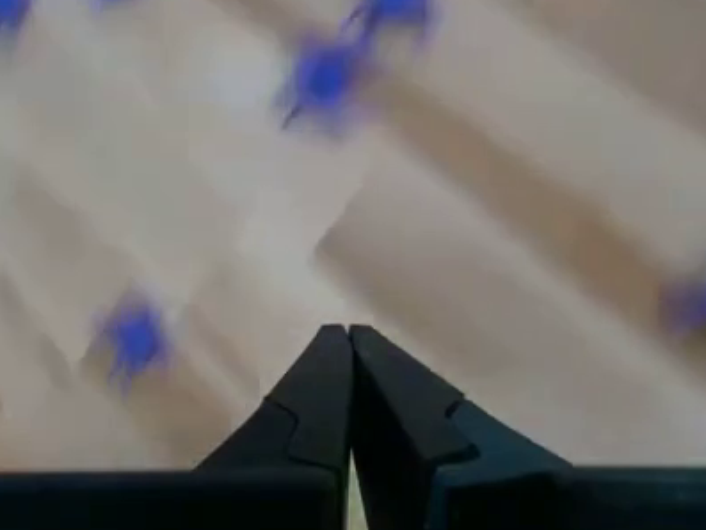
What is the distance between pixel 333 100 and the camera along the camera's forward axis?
168mm

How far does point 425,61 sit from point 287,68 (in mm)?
42

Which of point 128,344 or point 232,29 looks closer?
point 232,29

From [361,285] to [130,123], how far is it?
0.320 ft

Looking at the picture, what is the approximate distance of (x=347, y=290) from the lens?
17.3 cm

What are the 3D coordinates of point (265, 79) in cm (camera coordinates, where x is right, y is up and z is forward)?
(-2.7, 5.7, 17.4)

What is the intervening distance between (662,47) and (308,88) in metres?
0.091

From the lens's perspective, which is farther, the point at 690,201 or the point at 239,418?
the point at 239,418

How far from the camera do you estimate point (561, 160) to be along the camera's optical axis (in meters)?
0.152

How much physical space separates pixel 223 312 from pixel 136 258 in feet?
0.126

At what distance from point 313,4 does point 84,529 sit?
0.162m

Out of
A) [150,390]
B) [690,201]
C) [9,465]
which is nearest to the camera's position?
[690,201]

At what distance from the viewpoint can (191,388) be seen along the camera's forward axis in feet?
0.632

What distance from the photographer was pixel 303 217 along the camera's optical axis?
17.5cm

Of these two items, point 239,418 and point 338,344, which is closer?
point 338,344

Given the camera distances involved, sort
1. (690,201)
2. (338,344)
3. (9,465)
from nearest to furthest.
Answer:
1. (338,344)
2. (690,201)
3. (9,465)

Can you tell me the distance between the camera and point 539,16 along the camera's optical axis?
0.492ft

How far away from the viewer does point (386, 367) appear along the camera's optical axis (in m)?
0.086

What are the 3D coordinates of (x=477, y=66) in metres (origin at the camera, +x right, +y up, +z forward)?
(0.033, 0.053, 0.156)

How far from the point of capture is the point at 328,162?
17.1cm

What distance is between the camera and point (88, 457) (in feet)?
0.687

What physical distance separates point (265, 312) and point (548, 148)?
9.4 centimetres

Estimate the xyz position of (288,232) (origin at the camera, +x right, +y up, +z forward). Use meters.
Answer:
(-0.020, 0.010, 0.177)
